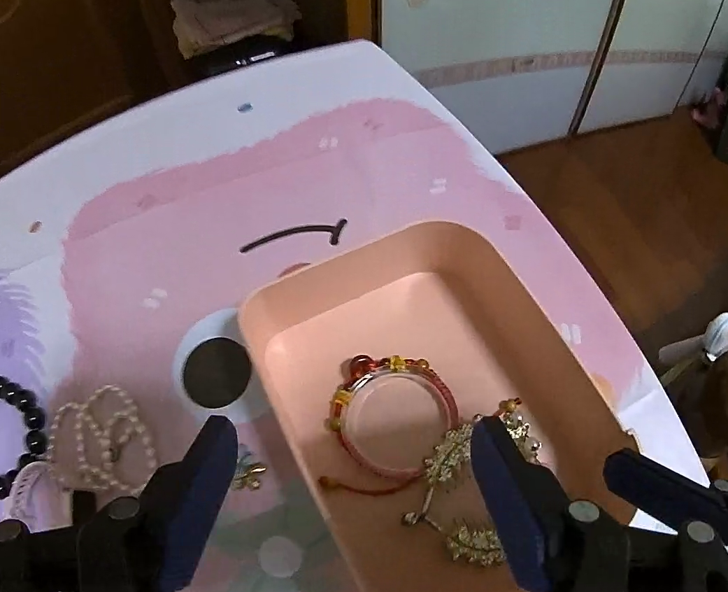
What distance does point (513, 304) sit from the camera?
0.686 feet

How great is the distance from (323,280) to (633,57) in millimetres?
1497

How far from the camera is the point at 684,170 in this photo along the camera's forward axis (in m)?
1.318

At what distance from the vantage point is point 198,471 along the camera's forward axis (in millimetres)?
90

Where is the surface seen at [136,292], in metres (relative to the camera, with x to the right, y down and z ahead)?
(-0.148, -0.004, 0.253)

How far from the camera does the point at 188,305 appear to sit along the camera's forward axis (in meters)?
0.247

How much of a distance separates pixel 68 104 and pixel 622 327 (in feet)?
5.048

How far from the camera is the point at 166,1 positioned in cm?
95.6

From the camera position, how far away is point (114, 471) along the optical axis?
194mm

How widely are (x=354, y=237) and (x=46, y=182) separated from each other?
0.304 m

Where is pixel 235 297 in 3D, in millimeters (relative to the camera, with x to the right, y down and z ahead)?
(-77, 1, 250)

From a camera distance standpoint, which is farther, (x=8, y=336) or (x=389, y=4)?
(x=389, y=4)

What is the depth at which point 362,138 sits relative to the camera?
12.69 inches

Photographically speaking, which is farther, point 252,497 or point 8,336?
point 8,336

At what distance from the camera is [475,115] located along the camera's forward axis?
1.071 meters

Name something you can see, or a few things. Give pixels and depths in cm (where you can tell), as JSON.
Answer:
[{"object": "small gold brooch", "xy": [250, 473], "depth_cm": 19.6}, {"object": "pink tray", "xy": [280, 322], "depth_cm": 22.5}, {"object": "red beaded bracelet", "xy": [392, 420]}, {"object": "pearl necklace", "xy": [103, 442]}, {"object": "gold leaf ornament", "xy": [448, 463], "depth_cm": 18.8}]

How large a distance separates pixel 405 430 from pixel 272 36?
102.4 cm

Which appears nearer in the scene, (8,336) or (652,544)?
(652,544)
